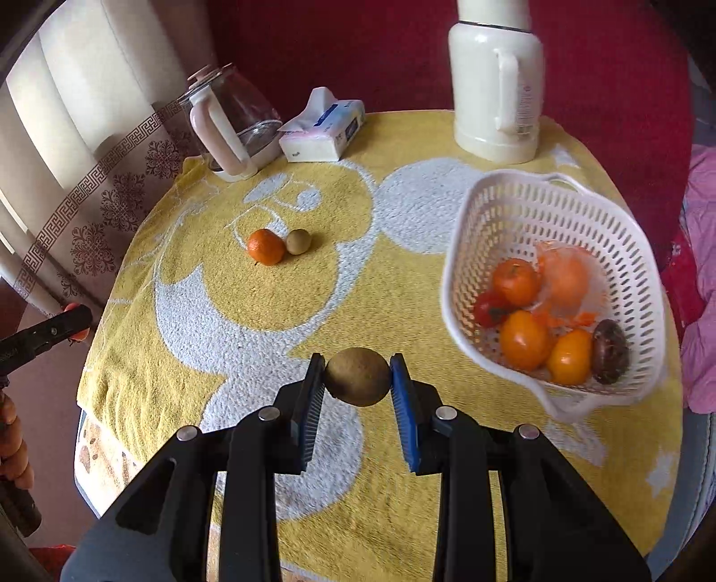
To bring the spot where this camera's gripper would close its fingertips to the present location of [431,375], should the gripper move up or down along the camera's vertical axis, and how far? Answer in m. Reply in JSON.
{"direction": "down", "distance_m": 0.023}

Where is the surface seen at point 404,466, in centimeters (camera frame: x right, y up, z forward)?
(3.4, -11.8, 15.9)

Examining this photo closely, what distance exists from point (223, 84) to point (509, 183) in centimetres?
40.3

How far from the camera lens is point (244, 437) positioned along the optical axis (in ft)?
0.212

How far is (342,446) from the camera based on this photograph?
177 mm

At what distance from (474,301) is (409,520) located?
0.162 meters

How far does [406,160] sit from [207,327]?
1.023 feet

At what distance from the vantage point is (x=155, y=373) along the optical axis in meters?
0.248

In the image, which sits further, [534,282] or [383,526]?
[534,282]

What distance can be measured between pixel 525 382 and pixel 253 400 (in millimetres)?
200

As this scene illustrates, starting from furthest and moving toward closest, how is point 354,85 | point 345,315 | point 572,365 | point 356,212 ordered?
point 354,85
point 356,212
point 345,315
point 572,365

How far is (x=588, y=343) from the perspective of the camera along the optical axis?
0.433 feet

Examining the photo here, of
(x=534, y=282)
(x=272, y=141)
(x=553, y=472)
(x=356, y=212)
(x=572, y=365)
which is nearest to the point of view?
(x=553, y=472)

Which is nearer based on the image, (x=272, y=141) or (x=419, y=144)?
(x=419, y=144)

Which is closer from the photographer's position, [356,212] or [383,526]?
[383,526]

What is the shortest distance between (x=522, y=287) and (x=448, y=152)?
234mm

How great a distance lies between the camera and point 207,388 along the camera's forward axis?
0.225m

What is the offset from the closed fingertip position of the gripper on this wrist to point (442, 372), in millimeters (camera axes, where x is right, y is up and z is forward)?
(63, -21, 59)

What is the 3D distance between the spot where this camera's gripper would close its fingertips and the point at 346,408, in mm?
79

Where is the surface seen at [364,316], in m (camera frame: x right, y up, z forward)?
(0.008, -0.018, 0.226)

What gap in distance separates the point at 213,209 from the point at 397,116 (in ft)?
1.089

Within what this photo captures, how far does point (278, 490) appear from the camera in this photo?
0.537 ft

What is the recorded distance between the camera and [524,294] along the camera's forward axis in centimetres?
17.2

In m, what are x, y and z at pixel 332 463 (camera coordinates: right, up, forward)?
(-0.016, -0.122, 0.171)

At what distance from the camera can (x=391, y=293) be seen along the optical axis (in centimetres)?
23.1

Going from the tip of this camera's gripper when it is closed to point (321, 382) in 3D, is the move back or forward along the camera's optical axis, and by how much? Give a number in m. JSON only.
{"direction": "back", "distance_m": 0.022}

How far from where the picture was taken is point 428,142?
0.339 metres
